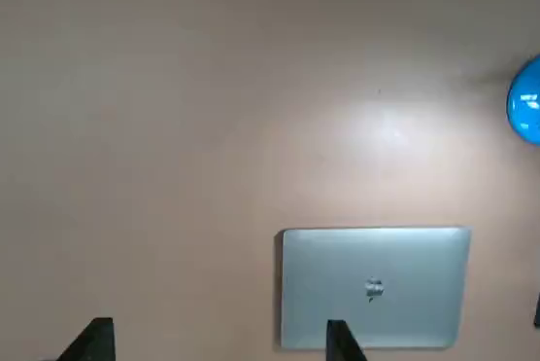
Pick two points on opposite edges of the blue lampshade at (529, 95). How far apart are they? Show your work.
Physical size ≈ 11.5 cm
Opposite edges: (529, 62), (529, 141)
Size in pixels = 141 - 62 = 79 px
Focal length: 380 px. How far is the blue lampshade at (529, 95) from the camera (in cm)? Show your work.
Depth = focal length × physical size / size in pixels = 380 × 11.5 / 79 = 55.3 cm
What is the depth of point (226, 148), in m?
0.575
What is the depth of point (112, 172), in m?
0.582
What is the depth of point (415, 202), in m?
0.596
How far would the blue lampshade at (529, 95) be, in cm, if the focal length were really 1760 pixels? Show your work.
Depth = focal length × physical size / size in pixels = 1760 × 11.5 / 79 = 256.2 cm
